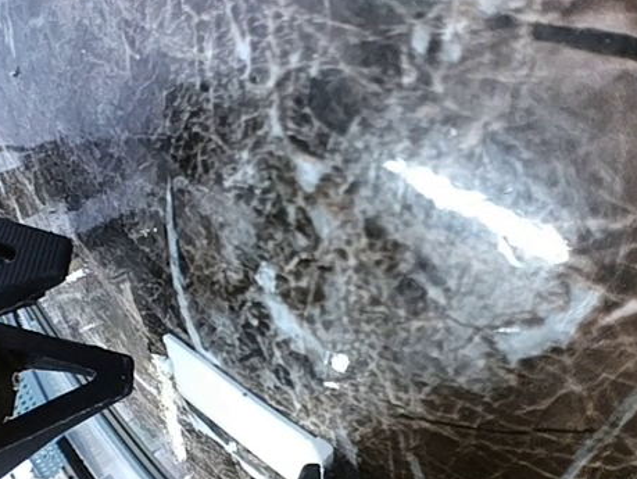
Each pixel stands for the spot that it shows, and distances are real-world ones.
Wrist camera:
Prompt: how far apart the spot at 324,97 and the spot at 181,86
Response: 0.034 m

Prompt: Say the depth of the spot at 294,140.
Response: 0.066 m

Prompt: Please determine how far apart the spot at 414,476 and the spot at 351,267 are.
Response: 0.041 m

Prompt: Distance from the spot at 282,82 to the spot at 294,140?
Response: 0.008 m

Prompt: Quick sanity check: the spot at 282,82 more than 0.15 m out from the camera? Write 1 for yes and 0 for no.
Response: 0

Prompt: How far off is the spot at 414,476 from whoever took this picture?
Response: 0.077 m

